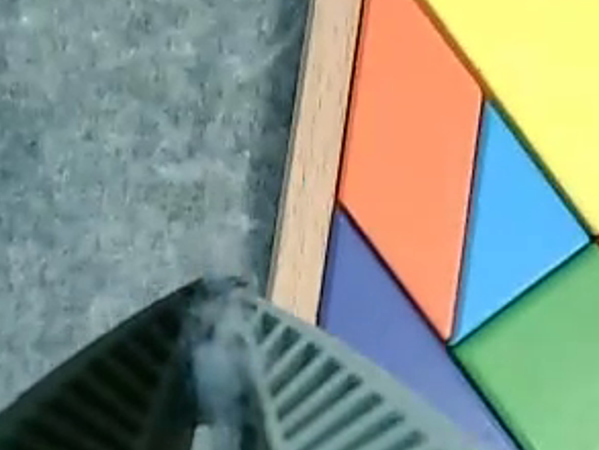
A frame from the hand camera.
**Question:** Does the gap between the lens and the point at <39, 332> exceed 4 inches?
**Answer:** yep

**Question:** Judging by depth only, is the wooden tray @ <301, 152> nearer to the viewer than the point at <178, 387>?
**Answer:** nope

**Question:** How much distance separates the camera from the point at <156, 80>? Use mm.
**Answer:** It's about 184 millimetres away.

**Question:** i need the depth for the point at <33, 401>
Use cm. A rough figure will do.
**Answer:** It's about 10 centimetres away.

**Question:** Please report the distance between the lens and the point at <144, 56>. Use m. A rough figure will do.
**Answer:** Approximately 0.18 metres.

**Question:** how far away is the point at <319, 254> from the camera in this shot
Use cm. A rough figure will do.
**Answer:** Roughly 18 centimetres from the viewpoint.

